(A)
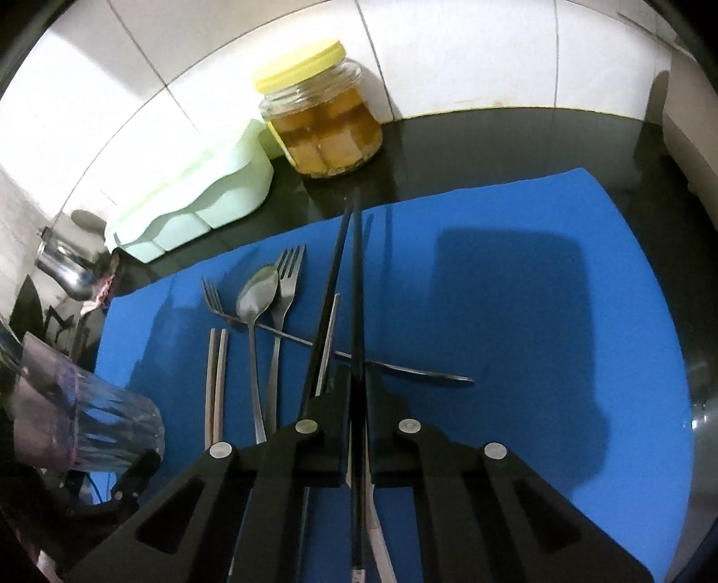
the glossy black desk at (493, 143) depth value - 193 mm
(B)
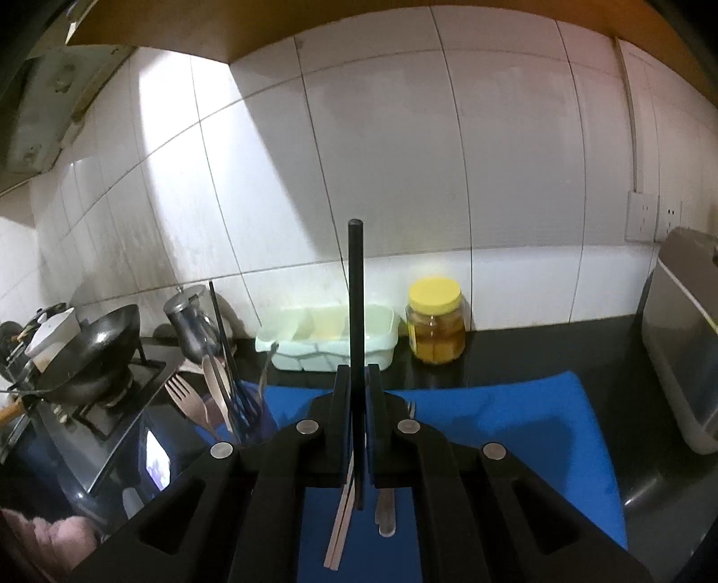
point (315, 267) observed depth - 445 mm
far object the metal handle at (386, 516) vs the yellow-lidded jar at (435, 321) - the yellow-lidded jar
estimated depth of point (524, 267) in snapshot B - 373 mm
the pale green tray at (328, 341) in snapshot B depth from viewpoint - 391 mm
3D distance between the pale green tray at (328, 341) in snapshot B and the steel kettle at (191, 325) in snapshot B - 264 mm
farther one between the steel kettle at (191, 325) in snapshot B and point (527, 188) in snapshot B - the steel kettle at (191, 325) in snapshot B
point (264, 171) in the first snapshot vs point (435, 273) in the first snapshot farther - point (264, 171) in the first snapshot
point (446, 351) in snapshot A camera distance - 132 mm
